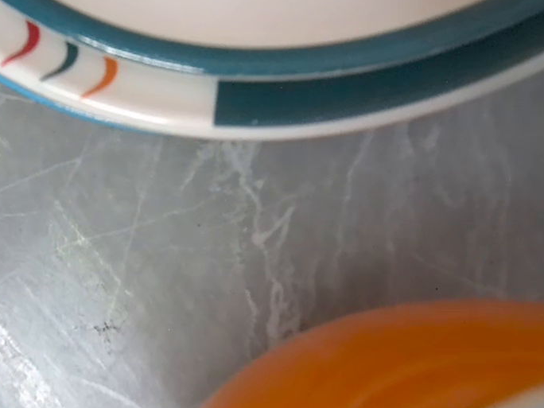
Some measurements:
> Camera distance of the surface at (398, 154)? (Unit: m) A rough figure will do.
0.14 meters.
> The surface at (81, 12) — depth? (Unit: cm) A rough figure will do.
10 centimeters.
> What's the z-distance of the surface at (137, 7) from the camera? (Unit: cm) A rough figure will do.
10 centimeters.
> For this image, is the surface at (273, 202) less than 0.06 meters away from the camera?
Nope.
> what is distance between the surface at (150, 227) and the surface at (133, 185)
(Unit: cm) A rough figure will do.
1 centimeter.
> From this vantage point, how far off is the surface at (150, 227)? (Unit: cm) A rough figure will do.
13 centimeters.
